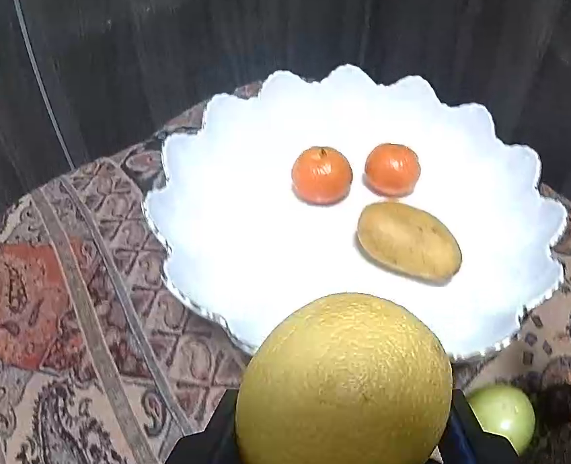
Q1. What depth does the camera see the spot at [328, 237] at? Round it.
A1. Around 31 centimetres.

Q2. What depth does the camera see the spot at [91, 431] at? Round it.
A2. Around 22 centimetres.

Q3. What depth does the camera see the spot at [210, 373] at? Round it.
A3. Around 25 centimetres.

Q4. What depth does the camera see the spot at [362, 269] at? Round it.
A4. Around 29 centimetres.

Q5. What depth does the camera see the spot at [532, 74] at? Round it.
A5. Around 38 centimetres.

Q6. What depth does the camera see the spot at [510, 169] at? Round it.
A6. Around 29 centimetres.

